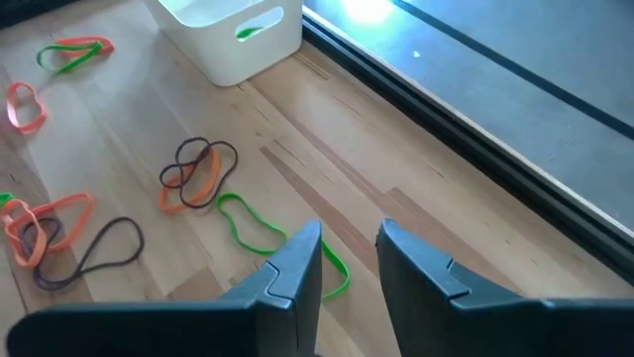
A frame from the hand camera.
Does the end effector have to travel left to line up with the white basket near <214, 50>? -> yes
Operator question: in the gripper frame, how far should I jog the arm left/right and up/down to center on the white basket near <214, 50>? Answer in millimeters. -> left by 118 mm / up by 64 mm
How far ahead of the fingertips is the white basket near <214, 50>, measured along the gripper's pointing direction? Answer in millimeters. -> around 242 mm
